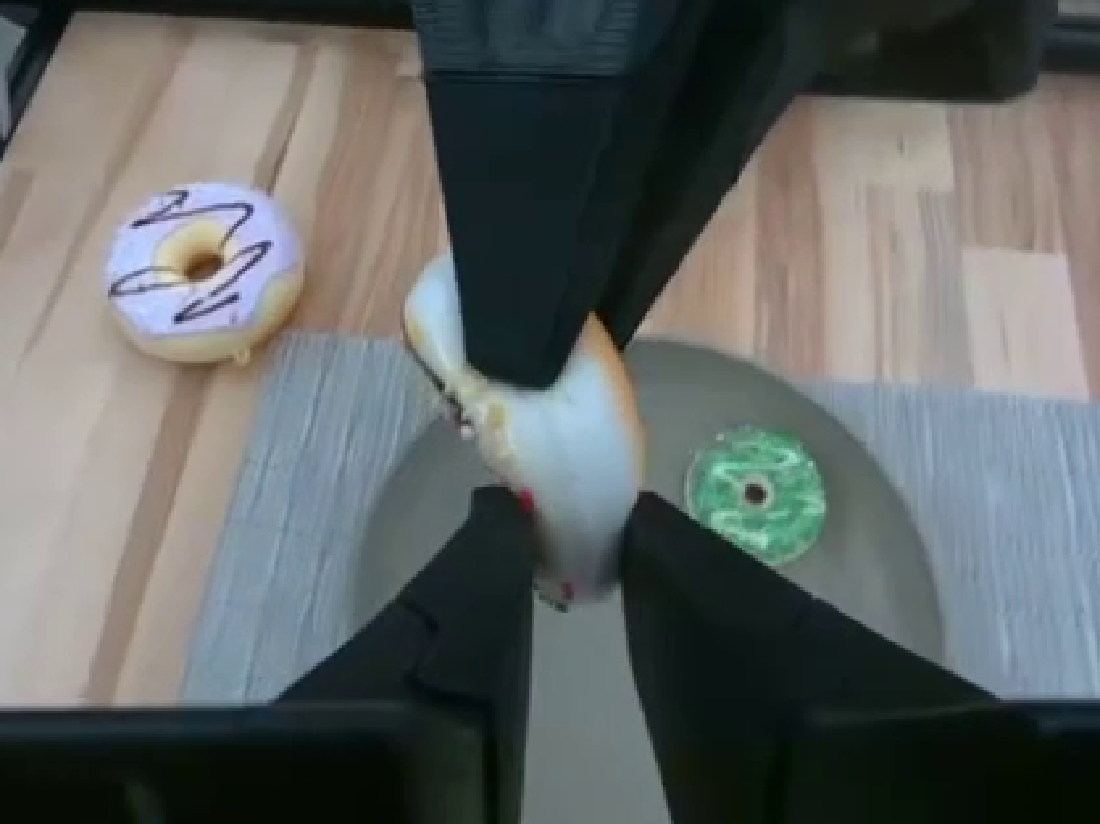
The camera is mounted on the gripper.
Question: If this photo were turned upside down, which would then appear higher in it: the tiny donut seen at (x=206, y=251) or the green donut seen at (x=756, y=498)? Return JSON.
Answer: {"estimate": "the green donut"}

Question: If you extend the line from the green donut seen at (x=756, y=498) through the tiny donut seen at (x=206, y=251) beyond the tiny donut seen at (x=206, y=251), does it keep heading left or right horizontally? Return JSON.
Answer: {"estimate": "left"}

Question: Suppose I flip the picture like a mirror. Where does the tiny donut seen at (x=206, y=251) land relative to the green donut seen at (x=756, y=498): right or left? Return JSON.
Answer: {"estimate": "right"}

